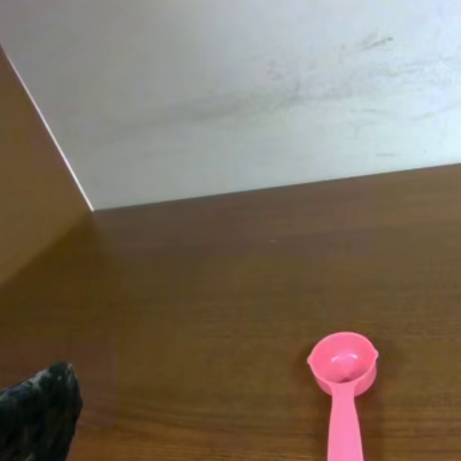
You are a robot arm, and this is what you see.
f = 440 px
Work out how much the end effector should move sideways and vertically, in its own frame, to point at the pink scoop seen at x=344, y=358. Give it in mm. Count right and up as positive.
[40, -143]
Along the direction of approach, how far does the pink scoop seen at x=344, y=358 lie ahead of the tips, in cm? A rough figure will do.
17
